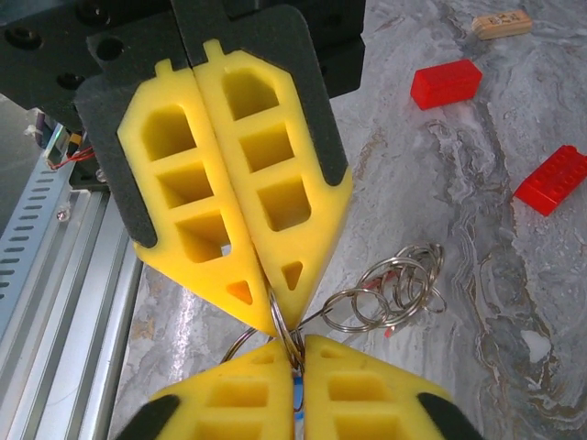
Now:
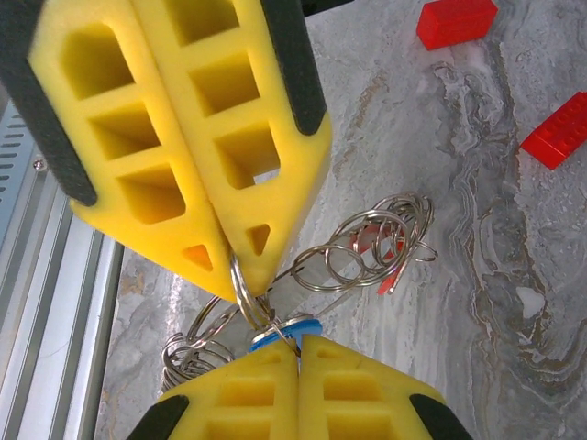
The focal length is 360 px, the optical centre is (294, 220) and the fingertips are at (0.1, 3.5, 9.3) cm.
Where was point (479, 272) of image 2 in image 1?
[482, 316]
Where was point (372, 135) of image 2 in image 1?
[373, 186]
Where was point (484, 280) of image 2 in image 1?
[488, 324]
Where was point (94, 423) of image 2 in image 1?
out of view
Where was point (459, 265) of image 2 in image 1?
[463, 309]
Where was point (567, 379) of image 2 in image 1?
[581, 428]
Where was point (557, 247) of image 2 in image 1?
[558, 291]
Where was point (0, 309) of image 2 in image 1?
[14, 354]
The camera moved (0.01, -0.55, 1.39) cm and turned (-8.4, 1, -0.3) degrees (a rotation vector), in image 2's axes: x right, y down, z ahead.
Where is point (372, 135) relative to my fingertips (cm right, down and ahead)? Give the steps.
Match in image 1: (373, 186)
Lens distortion: small
Without the rotation = (373, 186) rotated by (8.4, -1, 0.3) degrees = (369, 132)
Shift in x = 369 - 372 = -3 px, too small to triangulate
Depth by eye: about 30.5 cm
Right of the camera = (x - centre x) * depth / focal length = (372 - 294) * 30.5 / 360 = 6.6 cm
Down from the camera = (y - centre y) * depth / focal length = (135 - 220) * 30.5 / 360 = -7.2 cm
Offset = (right, down, depth) - fingertips = (6.6, -7.2, 30.5) - (0.1, 3.5, 9.3) = (6.5, -10.7, 21.2) cm
Would the fingertips close on that exact spot? no
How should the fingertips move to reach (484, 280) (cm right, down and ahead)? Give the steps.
Match in image 1: (488, 324)
Lens distortion: small
Without the rotation = (488, 324) rotated by (8.4, -1, 0.3) degrees = (474, 269)
Shift in y = 269 - 280 = -11 px
Pixels from centre = 269 - 220 = 49 px
Depth = (focal length * move down - pixels from centre * move ahead) / shift = (360 * (-0.55) - 49 * 1.39) / (-11) = (-198 - 68.11) / (-11) = -266.11 / (-11) = 24.2 cm
Right of the camera = (x - centre x) * depth / focal length = (484 - 294) * 24.2 / 360 = 12.8 cm
Down from the camera = (y - centre y) * depth / focal length = (280 - 220) * 24.2 / 360 = 4.0 cm
Offset = (right, down, depth) - fingertips = (12.8, 4.0, 24.2) - (0.1, 3.5, 9.3) = (12.7, 0.5, 14.9) cm
Would the fingertips close on that exact spot? no
